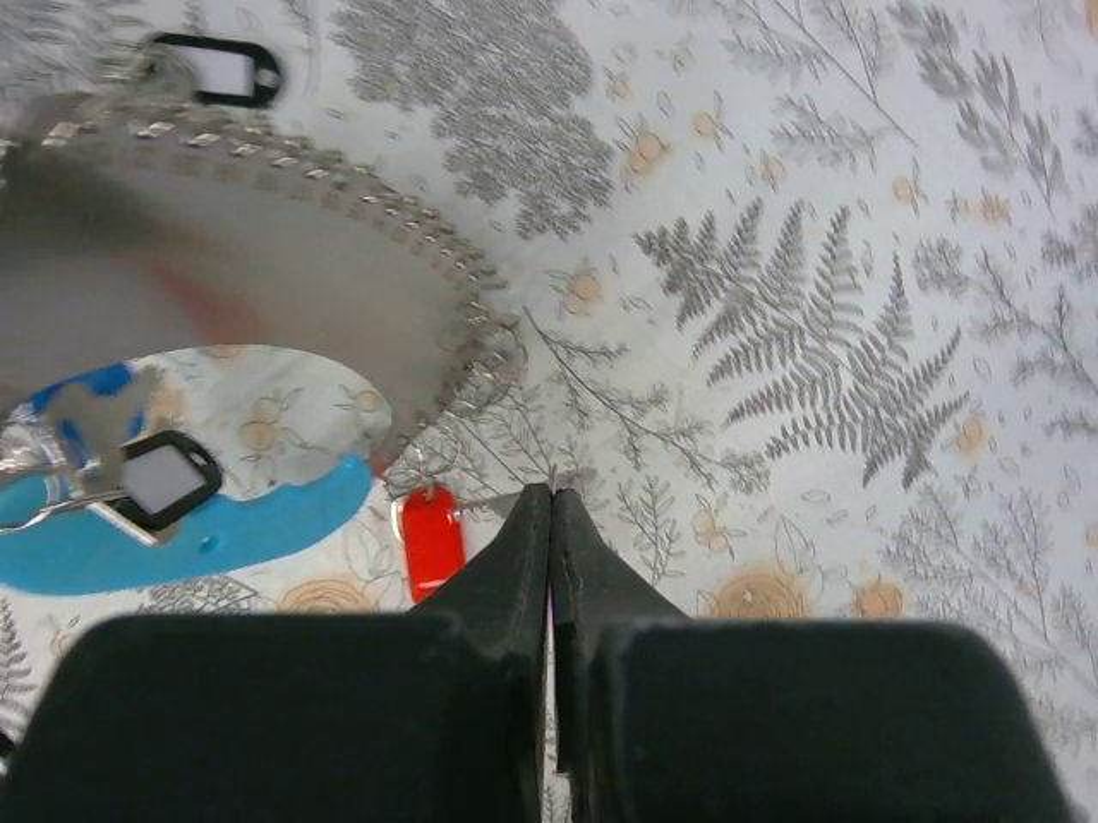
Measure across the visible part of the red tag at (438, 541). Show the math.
Physical span ≈ 2.2 cm
Edges: (405, 547), (462, 538)
Span in pixels = √((462 − 405)² + (547 − 538)²) = 58 px
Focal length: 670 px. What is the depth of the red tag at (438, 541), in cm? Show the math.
Depth = focal length × physical span ÷ span in pixels = 670 × 2.2 ÷ 58 = 25.4 cm
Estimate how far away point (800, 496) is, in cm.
27.6
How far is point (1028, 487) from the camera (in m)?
0.290
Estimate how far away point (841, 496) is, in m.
0.279
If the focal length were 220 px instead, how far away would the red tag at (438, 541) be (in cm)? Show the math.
Depth = focal length × physical span ÷ span in pixels = 220 × 2.2 ÷ 58 = 8.3 cm
